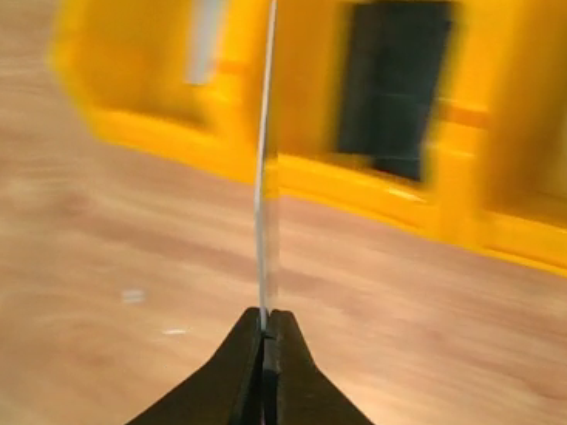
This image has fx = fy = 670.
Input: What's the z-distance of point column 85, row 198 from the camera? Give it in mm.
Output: 477 millimeters
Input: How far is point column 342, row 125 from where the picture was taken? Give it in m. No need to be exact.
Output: 0.38 meters
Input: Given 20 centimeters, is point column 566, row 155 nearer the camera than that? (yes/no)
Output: no
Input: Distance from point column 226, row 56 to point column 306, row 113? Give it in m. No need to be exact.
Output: 0.07 meters
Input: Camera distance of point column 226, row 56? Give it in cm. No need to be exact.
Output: 33 centimeters
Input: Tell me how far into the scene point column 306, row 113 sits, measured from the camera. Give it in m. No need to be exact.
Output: 0.38 meters
